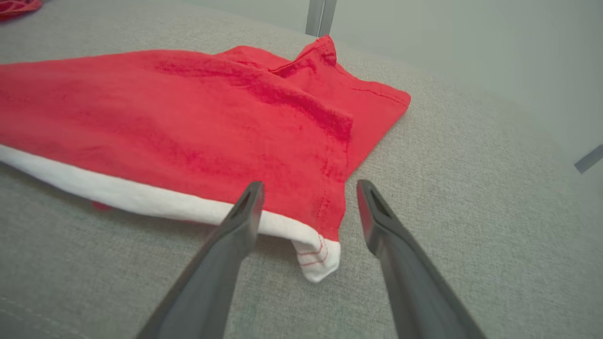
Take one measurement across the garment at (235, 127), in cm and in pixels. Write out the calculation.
Physical size ≈ 27.0 cm
Edge pixels: (52, 60), (353, 171)
Size in the image = √((353 − 52)² + (171 − 60)²) = 321 px
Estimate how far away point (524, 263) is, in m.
0.167
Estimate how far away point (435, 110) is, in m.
0.280
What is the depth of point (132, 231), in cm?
14.3
